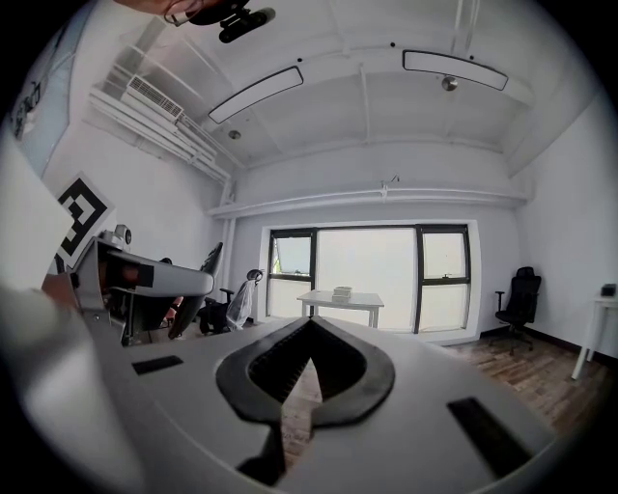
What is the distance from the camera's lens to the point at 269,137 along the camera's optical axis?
2.169 metres

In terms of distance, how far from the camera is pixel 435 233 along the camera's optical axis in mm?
1860

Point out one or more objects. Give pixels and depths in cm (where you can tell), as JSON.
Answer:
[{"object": "window", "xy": [372, 274]}, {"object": "table", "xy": [360, 299], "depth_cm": 150.0}]

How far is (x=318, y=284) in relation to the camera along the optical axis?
2.413m

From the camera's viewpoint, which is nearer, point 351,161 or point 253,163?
point 351,161

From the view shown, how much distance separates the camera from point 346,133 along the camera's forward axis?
203.9 centimetres

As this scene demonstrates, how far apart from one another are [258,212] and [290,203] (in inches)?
24.90

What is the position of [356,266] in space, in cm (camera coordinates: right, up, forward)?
(71.3, -33.6, 225.2)

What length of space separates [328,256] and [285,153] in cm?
207.3

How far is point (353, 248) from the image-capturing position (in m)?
2.309

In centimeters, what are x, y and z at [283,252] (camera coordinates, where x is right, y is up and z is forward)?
(-55.5, -12.8, 278.5)

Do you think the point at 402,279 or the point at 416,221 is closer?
the point at 416,221

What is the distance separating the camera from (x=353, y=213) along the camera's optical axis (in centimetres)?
204.6

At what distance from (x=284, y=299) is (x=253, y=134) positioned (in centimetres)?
302.8

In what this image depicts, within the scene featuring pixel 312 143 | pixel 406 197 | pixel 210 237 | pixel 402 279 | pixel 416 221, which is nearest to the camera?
pixel 406 197

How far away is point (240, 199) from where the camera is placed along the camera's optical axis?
104.70 inches

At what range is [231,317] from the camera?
1.438 metres

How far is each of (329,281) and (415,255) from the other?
1.426 meters
